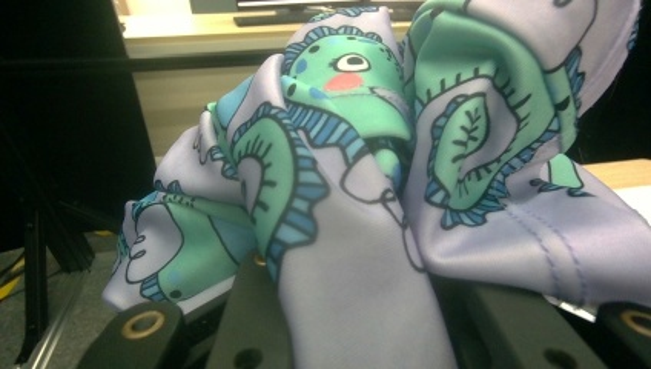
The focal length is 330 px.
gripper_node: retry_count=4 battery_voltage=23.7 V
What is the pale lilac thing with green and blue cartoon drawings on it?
It's a piece of crumpled, printed fabric.
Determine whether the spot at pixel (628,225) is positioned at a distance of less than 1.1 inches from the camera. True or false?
false
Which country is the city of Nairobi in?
Kenya
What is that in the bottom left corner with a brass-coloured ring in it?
It's a dark, rounded part that looks like a piece of the gripper.
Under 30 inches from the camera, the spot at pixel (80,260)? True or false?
false
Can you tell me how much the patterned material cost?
No, the photo doesn't show what it cost.
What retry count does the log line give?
4
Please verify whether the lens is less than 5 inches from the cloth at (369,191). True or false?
true
